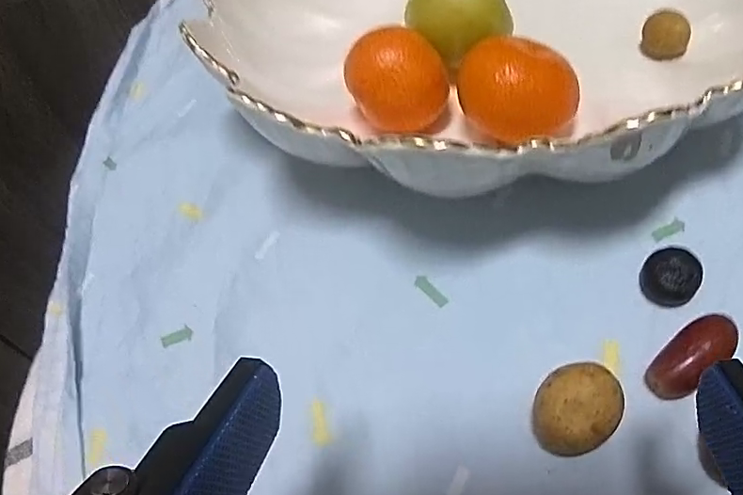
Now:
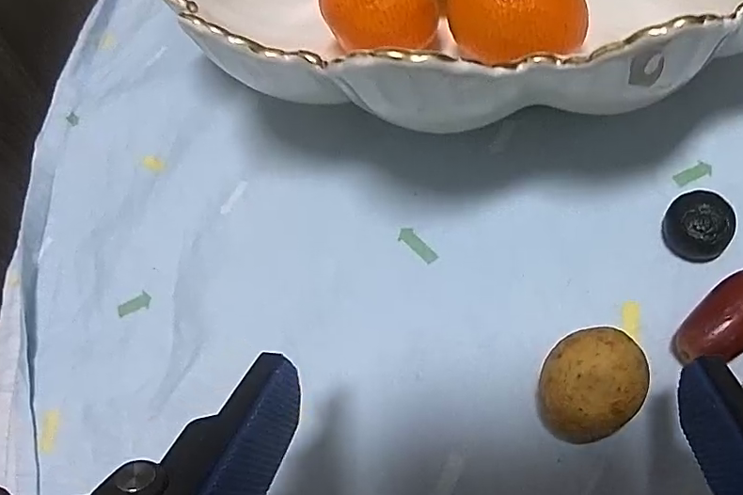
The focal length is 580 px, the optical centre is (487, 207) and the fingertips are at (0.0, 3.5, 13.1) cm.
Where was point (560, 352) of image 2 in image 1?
[551, 381]
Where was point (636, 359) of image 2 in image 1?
[612, 388]
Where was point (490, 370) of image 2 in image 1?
[491, 396]
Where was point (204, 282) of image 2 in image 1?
[242, 320]
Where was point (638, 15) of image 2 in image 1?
[625, 86]
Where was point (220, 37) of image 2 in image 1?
[265, 113]
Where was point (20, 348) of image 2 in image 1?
[66, 372]
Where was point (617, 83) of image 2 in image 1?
[601, 160]
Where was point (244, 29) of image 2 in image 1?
[282, 101]
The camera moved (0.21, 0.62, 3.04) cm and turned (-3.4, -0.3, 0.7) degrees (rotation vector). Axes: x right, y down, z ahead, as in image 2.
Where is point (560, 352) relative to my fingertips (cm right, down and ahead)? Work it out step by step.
Match in image 1: (551, 381)
Lens distortion: small
Corrected for the turn = (551, 381) rotated by (3.4, 0.3, -0.7) degrees = (555, 343)
Shift in y = 343 - 352 = -9 px, too small to triangulate
Depth ≈ 13.2 cm
Right of the camera = (x - centre x) × depth / focal length = (560 - 487) × 13.2 / 580 = 1.7 cm
Down from the camera = (y - centre y) × depth / focal length = (352 - 207) × 13.2 / 580 = 3.3 cm
Offset = (right, down, depth) - fingertips = (1.7, 3.3, 13.2) - (0.0, 3.5, 13.1) = (1.7, -0.2, 0.1) cm
Would closing now pinch that exact spot? yes
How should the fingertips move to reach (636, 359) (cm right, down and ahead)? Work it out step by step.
Match in image 1: (612, 388)
Lens distortion: small
Corrected for the turn = (612, 388) rotated by (3.4, 0.3, -0.7) degrees = (615, 350)
Shift in x = 615 - 636 = -21 px
Pixels from centre = 615 - 487 = 128 px
Depth = (focal length × move right - pixels from centre × move ahead) / shift = (580 × 0.21 - 128 × 3.04) / (-21) = (121.8 - 389.12) / (-21) = -267.32 / (-21) = 12.7 cm
Right of the camera ≈ 3.4 cm
Down from the camera ≈ 3.5 cm
Offset = (right, down, depth) - fingertips = (3.4, 3.5, 12.7) - (0.0, 3.5, 13.1) = (3.4, 0.0, -0.4) cm
Would closing now pinch that exact spot? maybe
